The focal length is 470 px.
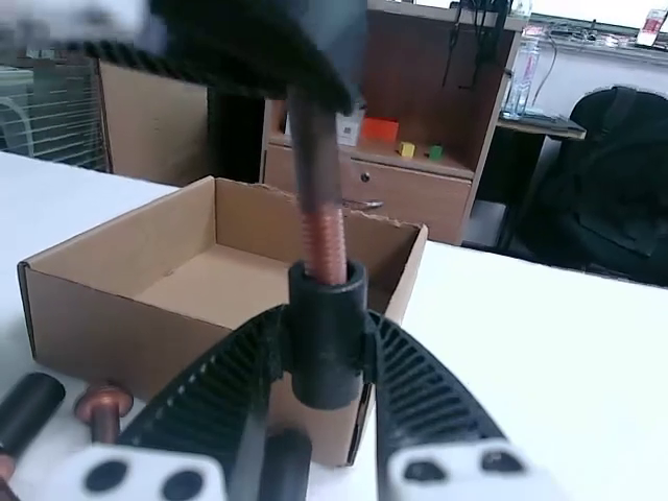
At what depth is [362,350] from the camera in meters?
0.120

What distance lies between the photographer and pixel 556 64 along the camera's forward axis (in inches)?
54.77

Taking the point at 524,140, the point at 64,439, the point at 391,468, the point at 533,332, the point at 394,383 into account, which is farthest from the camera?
the point at 524,140

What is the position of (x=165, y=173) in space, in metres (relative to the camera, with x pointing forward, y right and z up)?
(0.997, -0.348, 0.147)

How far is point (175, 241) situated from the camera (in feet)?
0.887

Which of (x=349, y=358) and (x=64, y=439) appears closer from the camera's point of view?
(x=349, y=358)

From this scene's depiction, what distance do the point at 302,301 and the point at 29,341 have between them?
173mm

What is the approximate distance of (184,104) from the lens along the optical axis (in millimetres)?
1014

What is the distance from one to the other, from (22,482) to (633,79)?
1613mm

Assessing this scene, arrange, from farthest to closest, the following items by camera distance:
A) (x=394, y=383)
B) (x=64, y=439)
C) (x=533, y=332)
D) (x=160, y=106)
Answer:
(x=160, y=106) > (x=533, y=332) > (x=64, y=439) > (x=394, y=383)

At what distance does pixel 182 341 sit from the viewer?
0.178 m

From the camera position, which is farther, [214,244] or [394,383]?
[214,244]

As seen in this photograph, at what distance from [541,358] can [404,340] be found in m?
0.177

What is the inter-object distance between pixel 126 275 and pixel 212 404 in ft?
0.549

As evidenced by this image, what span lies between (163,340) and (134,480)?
116 mm

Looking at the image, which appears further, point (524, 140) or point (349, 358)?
point (524, 140)

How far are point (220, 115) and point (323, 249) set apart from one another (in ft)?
3.783

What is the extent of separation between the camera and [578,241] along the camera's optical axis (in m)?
1.162

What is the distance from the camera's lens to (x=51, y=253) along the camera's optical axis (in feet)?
0.637

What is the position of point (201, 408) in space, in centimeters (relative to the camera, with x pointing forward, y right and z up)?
(8.9, -2.4, -3.1)

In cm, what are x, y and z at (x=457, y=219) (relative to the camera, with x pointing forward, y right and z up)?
(92.8, 24.9, 4.7)

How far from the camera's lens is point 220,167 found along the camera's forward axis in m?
1.251

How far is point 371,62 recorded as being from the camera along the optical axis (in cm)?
106.0
